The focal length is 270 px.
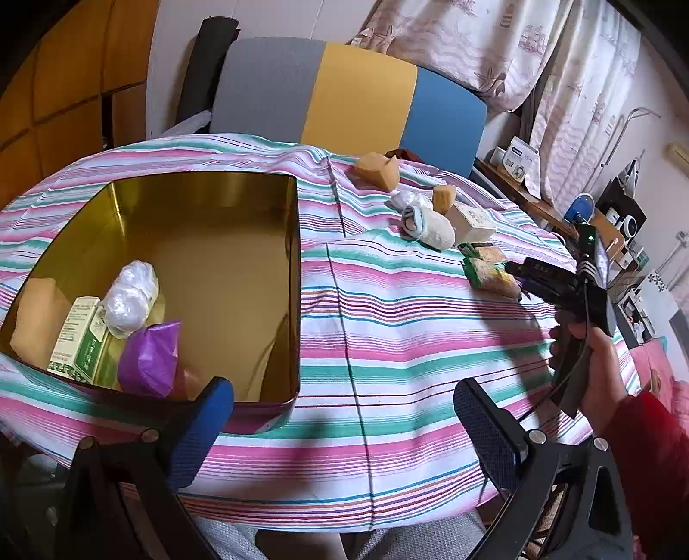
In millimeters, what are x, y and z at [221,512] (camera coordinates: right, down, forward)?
(-76, 134, 114)

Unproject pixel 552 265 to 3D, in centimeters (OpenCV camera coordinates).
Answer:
(23.8, -4.0, 22.9)

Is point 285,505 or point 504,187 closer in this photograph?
point 285,505

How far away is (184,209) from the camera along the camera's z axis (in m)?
0.289

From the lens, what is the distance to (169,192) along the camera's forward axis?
273mm

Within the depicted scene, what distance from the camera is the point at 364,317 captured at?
0.787 feet

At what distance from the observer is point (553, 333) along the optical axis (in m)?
0.236

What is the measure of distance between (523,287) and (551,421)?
0.211 metres

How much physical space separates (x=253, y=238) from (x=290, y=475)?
0.240 m

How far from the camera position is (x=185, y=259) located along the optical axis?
238 mm

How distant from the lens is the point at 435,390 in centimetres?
20.9

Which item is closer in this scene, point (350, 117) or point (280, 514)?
point (280, 514)

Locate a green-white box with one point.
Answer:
[79, 340]

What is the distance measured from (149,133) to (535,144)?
208.7cm

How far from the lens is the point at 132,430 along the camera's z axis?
0.123 metres

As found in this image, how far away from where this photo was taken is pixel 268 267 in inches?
10.10

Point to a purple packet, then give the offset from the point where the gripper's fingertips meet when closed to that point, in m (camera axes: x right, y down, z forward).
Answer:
(151, 362), offset (-0.111, 0.001, -0.008)

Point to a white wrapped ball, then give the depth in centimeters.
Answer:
(129,297), 14.5 centimeters

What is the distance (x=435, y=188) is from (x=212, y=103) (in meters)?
1.000

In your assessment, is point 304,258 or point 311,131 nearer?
point 304,258

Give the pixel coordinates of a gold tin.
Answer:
(293, 223)
